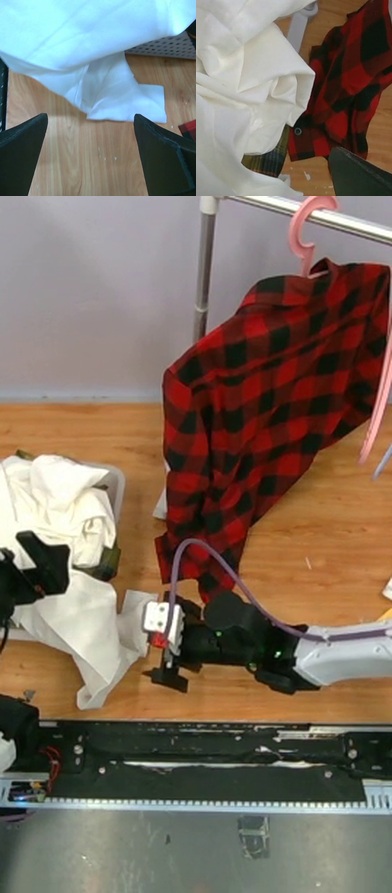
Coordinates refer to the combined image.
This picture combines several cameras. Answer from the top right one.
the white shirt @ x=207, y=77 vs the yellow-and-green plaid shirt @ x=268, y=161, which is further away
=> yellow-and-green plaid shirt
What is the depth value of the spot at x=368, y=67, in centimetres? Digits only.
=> 34.4
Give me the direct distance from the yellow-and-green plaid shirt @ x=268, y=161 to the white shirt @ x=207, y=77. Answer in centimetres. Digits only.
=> 10.1
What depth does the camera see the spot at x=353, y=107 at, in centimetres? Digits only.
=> 45.7
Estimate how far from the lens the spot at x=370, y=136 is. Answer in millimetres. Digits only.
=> 533
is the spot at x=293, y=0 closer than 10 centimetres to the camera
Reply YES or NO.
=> NO.
